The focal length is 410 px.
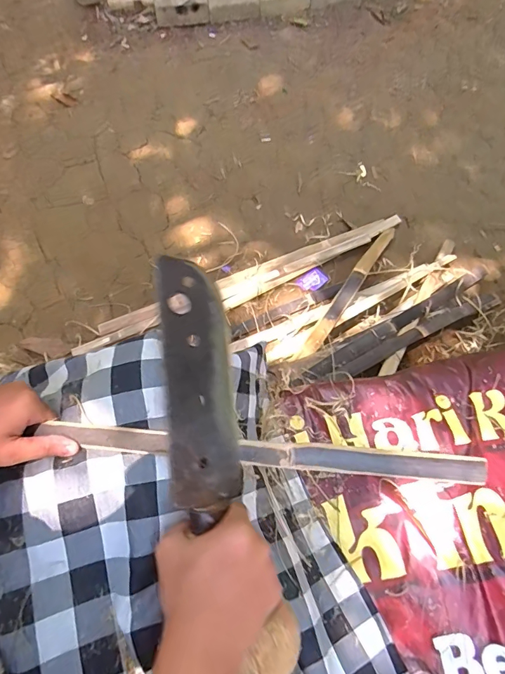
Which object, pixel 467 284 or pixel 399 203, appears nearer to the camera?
pixel 467 284

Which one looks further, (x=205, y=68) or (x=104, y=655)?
(x=205, y=68)

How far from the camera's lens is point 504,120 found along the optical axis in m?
1.41

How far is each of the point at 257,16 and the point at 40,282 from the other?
135.6cm

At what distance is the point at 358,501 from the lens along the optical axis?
54.7 centimetres

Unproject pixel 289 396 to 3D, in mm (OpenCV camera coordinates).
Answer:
(55, 88, 614)

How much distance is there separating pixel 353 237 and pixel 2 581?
1138mm

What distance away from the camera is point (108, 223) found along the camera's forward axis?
128.0 cm

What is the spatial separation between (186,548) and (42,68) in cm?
186.5

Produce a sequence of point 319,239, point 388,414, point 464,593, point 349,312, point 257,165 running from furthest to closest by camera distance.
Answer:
1. point 257,165
2. point 319,239
3. point 349,312
4. point 388,414
5. point 464,593

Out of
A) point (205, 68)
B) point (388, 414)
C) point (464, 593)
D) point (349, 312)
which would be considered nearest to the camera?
point (464, 593)

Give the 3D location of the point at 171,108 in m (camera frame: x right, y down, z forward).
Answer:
(-0.289, -0.816, 1.483)

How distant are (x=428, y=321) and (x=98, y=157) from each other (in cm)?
117.2

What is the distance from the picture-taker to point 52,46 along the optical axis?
5.258ft

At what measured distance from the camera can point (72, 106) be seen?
4.926ft

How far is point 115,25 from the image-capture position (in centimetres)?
163.0

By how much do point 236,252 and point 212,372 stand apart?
938mm

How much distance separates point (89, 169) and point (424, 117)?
116.0 cm

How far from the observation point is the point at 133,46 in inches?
63.66

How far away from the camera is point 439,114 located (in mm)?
1441

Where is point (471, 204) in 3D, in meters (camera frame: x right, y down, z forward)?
(0.675, -0.409, 1.276)

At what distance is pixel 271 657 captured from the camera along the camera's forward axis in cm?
34.7

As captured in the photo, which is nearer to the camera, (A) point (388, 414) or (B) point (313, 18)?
(A) point (388, 414)
